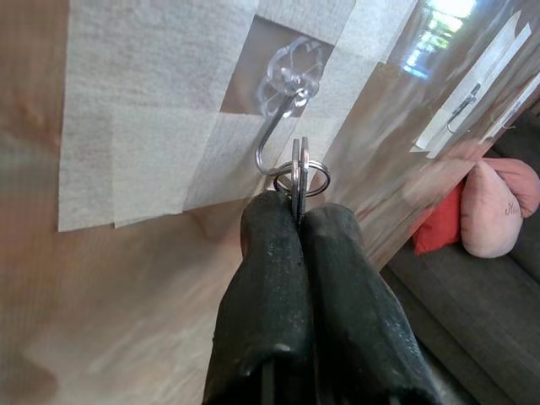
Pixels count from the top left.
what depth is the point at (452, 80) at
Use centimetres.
20
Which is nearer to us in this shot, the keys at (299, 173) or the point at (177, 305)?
keys at (299, 173)
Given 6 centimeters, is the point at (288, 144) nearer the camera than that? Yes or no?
No
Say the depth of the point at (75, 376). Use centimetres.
13
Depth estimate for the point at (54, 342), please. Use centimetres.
11
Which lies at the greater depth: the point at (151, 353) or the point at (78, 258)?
point at (151, 353)
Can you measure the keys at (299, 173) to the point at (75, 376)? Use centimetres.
12
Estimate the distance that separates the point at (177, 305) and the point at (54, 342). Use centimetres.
5
